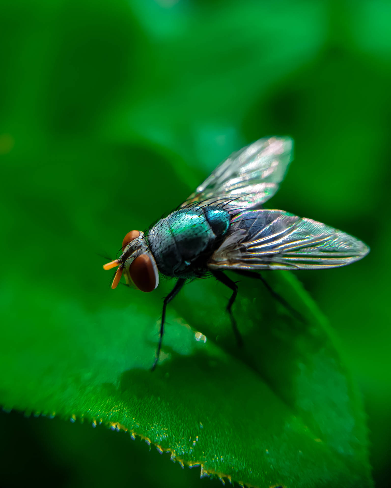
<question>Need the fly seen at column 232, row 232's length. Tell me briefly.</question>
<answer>Looks like 0.011 meters.</answer>
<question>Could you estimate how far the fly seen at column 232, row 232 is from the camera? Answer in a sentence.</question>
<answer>Its depth is about 0.024 meters.</answer>
